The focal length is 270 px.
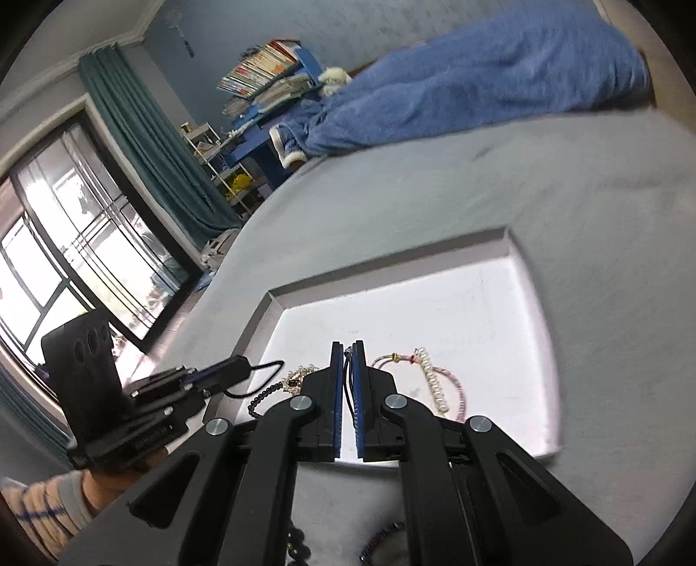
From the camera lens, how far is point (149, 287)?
6.080 ft

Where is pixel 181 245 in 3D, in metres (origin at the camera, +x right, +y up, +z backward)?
(-1.345, 0.327, -1.889)

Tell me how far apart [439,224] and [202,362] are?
1.318 feet

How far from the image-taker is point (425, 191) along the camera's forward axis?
0.414 m

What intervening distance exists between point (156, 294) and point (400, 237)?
2305mm

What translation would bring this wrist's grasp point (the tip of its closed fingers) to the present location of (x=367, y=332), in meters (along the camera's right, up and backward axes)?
(0.021, -0.009, -0.124)

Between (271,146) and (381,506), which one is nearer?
(381,506)

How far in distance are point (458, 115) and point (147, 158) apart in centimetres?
198.9

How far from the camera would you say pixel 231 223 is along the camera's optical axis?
2.042 metres

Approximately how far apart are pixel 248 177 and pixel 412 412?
2.395 m

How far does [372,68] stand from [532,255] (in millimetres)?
1130

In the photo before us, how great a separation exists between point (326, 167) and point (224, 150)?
3.603 ft

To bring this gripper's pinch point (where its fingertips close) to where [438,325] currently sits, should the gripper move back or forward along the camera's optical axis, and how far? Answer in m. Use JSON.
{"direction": "forward", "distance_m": 0.087}

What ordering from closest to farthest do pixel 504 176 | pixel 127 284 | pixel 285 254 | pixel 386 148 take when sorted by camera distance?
pixel 504 176, pixel 285 254, pixel 386 148, pixel 127 284

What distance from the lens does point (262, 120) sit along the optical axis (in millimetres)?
1248

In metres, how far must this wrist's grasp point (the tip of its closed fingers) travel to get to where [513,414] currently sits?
0.116

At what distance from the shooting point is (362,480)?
0.151 m

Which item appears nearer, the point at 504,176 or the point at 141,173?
the point at 504,176

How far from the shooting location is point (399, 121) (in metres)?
0.734

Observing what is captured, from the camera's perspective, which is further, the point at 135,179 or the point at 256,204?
the point at 256,204

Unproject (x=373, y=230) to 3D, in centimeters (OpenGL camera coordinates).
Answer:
(4.4, 8.3, -40.1)

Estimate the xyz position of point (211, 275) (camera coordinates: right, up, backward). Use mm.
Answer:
(-994, 70, -1824)

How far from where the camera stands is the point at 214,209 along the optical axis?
1.945m

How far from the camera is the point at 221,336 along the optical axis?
0.393 meters

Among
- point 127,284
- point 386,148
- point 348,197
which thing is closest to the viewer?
point 348,197

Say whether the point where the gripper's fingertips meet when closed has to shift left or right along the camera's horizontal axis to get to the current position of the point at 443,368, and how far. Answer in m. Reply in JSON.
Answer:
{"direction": "right", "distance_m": 0.073}

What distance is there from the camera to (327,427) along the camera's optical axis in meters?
0.070
